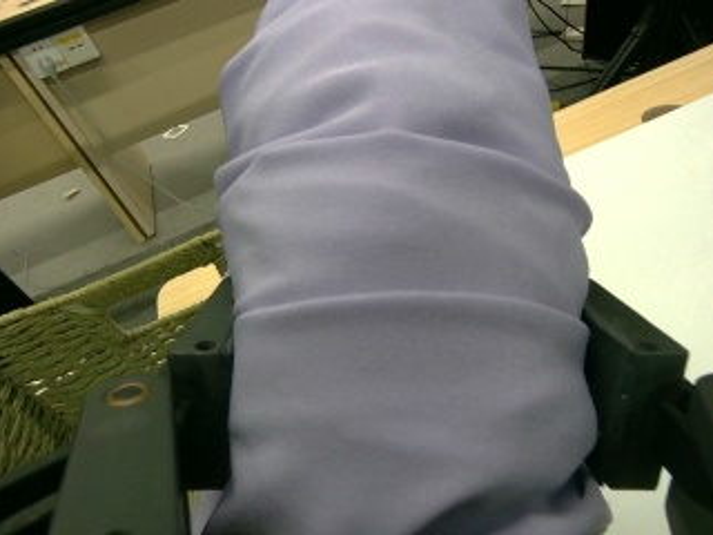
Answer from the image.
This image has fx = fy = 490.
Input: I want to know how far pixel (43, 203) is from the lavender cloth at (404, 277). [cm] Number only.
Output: 250.0
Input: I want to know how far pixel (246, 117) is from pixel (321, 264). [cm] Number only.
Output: 3.7
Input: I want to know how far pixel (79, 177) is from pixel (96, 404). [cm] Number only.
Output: 252.8
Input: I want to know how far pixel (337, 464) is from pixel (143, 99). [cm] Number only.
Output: 161.3
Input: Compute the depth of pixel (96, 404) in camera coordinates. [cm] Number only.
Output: 6.6
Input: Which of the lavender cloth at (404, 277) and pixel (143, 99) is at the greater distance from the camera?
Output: pixel (143, 99)
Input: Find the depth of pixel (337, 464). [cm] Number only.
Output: 6.1
